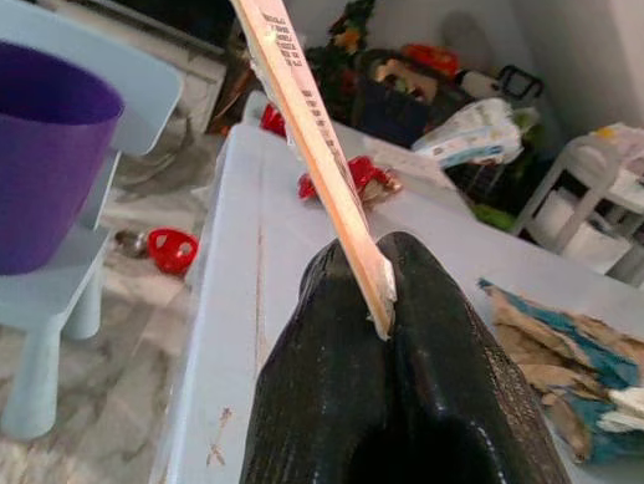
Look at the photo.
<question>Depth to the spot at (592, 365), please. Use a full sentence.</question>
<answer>From the viewpoint of this photo, the spot at (592, 365) is 33.5 centimeters away.</answer>
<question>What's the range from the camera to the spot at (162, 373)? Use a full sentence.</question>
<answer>The camera depth at the spot at (162, 373) is 109.2 centimeters.</answer>
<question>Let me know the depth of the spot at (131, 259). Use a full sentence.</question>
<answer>Relative to the camera, the spot at (131, 259) sits at a depth of 135.1 centimeters.</answer>
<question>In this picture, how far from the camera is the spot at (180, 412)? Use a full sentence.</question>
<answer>The z-distance from the camera to the spot at (180, 412) is 20.2 centimeters.</answer>
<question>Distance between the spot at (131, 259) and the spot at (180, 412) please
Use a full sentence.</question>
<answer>A straight line from the spot at (131, 259) to the spot at (180, 412) would be 123.4 centimeters long.</answer>
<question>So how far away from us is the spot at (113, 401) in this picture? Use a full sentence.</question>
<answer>The depth of the spot at (113, 401) is 99.4 centimeters.</answer>
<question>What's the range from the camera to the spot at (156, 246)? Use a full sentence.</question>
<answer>The camera depth at the spot at (156, 246) is 138.3 centimeters.</answer>
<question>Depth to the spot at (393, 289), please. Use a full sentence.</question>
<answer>Measured from the camera, the spot at (393, 289) is 6.9 centimeters away.</answer>
